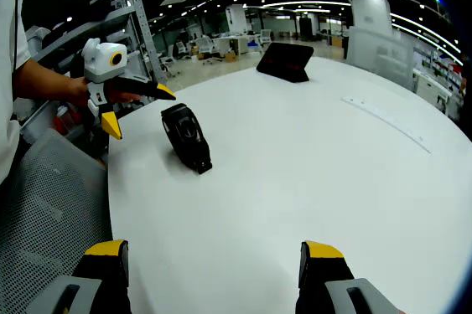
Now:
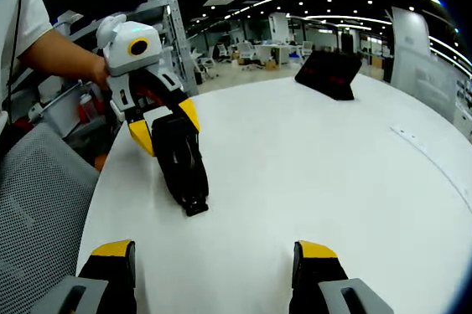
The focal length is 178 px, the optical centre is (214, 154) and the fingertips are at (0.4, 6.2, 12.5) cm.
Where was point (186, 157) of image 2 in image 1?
[193, 133]
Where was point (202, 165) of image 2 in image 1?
[204, 139]
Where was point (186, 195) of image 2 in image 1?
[195, 160]
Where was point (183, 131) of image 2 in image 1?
[189, 115]
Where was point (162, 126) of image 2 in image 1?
[168, 115]
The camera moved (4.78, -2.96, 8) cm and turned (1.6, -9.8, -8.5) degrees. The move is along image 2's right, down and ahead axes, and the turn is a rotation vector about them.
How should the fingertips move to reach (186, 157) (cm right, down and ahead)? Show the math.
In image 1: (193, 133)
Lens distortion: small
Without the rotation = (193, 133) rotated by (-1.6, 9.8, 8.5) degrees = (226, 137)
Parallax in x = 226 − 186 = 40 px
Pixels from centre = 226 − 214 = 12 px
Depth = (focal length × move right − pixels from centre × move ahead) ÷ parallax = (178 × 4.78 − 12 × 8) ÷ 40 = (850.84 − 96) ÷ 40 = 754.84 ÷ 40 = 18.9 cm
Right of the camera = (x − centre x) × depth ÷ focal length = (186 − 214) × 18.9 ÷ 178 = -3.0 cm
Down from the camera = (y − centre y) × depth ÷ focal length = (157 − 154) × 18.9 ÷ 178 = 0.3 cm
Offset = (right, down, depth) − fingertips = (-3.0, 0.3, 18.9) − (0.4, 6.2, 12.5) = (-3.4, -5.9, 6.4) cm
Would the fingertips close on that exact spot? no
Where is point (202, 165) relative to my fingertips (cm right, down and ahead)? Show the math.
In image 1: (204, 139)
Lens distortion: small
Without the rotation = (204, 139) rotated by (-1.6, 9.8, 8.5) degrees = (236, 145)
Parallax in x = 236 − 202 = 34 px
Pixels from centre = 236 − 214 = 22 px
Depth = (focal length × move right − pixels from centre × move ahead) ÷ parallax = (178 × 4.78 − 22 × 8) ÷ 34 = (850.84 − 176) ÷ 34 = 674.84 ÷ 34 = 19.8 cm
Right of the camera = (x − centre x) × depth ÷ focal length = (202 − 214) × 19.8 ÷ 178 = -1.3 cm
Down from the camera = (y − centre y) × depth ÷ focal length = (165 − 154) × 19.8 ÷ 178 = 1.2 cm
Offset = (right, down, depth) − fingertips = (-1.3, 1.2, 19.8) − (0.4, 6.2, 12.5) = (-1.7, -5.0, 7.3) cm
Would the fingertips close on that exact spot? no
